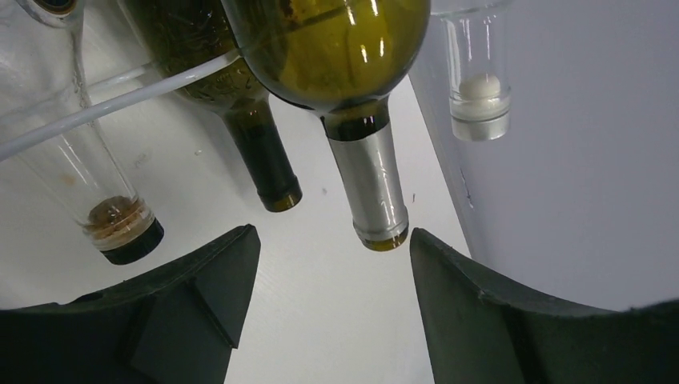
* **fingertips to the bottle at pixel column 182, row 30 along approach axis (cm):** 7.8
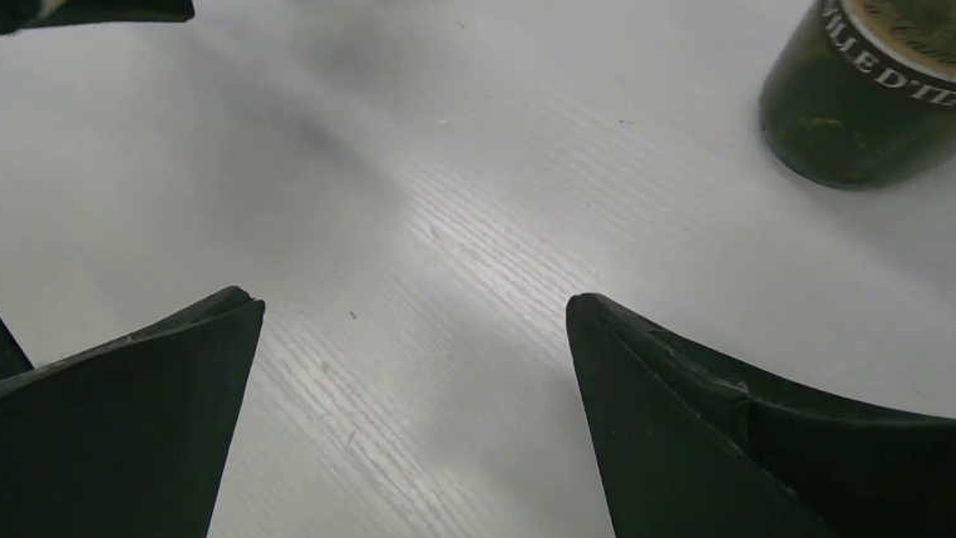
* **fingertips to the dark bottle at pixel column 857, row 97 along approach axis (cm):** 7.0
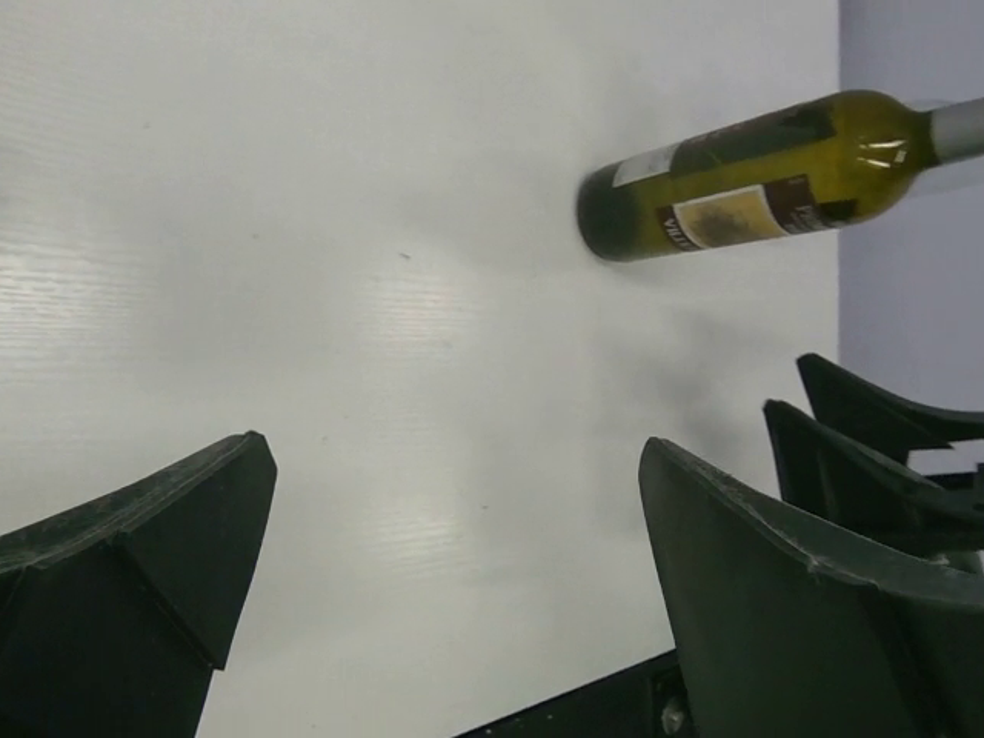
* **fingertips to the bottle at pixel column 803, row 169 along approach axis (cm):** 23.9
